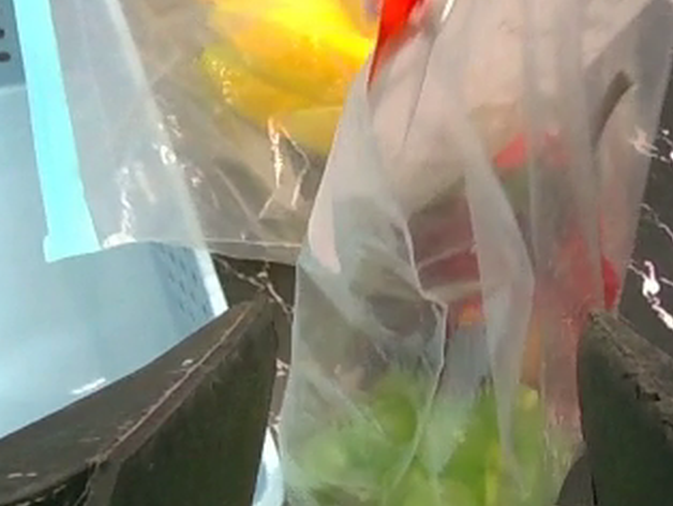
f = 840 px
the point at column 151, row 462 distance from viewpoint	0.091 meters.
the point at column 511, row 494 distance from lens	0.202 meters.
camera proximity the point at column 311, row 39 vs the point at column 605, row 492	The point at column 605, row 492.
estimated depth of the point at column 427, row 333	0.178 meters.
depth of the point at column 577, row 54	0.161 meters.
